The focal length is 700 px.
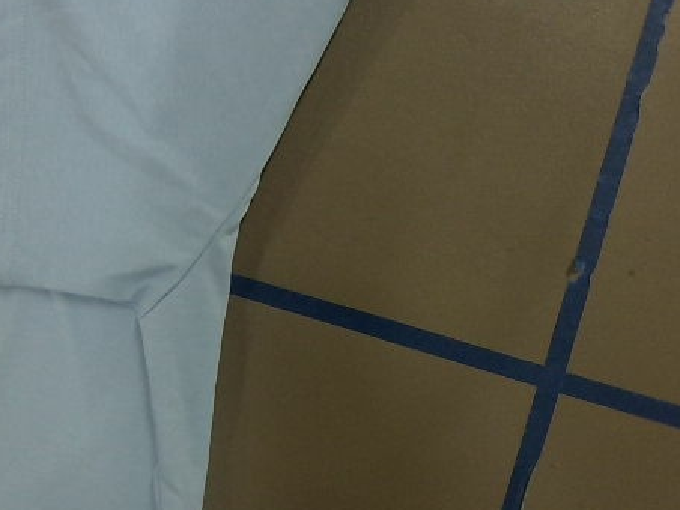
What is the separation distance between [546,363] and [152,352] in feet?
0.602

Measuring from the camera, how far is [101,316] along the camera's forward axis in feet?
1.091

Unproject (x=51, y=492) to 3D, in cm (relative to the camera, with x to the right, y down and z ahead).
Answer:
(-13.8, 11.4, 33.7)

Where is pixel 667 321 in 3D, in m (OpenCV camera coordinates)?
(0.148, 0.030, 0.320)

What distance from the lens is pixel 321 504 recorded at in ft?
1.088

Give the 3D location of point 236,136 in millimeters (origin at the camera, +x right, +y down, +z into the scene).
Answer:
(-49, -56, 326)

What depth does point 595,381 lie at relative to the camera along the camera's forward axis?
0.323 meters

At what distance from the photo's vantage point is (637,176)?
320 mm

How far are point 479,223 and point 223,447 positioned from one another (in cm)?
16.1

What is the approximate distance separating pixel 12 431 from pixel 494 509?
0.757 feet

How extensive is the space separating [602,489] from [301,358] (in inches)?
5.84

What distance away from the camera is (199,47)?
1.080 feet

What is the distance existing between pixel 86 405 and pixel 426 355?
0.164m

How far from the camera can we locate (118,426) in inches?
13.14

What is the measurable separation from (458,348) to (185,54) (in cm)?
19.0

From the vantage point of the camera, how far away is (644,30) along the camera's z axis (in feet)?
1.046

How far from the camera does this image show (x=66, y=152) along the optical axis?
1.090 ft

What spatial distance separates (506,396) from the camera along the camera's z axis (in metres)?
0.325
